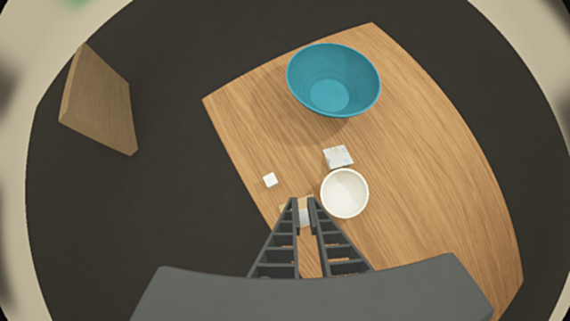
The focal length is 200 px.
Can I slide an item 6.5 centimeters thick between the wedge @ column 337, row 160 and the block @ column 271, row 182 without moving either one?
yes
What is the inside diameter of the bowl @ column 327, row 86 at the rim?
18.4 centimeters
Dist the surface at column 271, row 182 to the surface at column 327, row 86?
25.3 centimeters
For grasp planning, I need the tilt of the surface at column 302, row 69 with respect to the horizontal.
57°
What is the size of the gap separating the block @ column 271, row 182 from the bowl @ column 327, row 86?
13.3 centimeters
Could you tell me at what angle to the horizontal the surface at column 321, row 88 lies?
0°
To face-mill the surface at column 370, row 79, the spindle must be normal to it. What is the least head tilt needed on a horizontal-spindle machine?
27°
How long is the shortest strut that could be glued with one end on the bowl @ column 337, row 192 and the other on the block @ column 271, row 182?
8.0 centimeters
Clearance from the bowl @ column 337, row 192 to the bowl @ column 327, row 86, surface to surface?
9.0 centimeters
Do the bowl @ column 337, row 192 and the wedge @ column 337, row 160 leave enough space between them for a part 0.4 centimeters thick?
yes
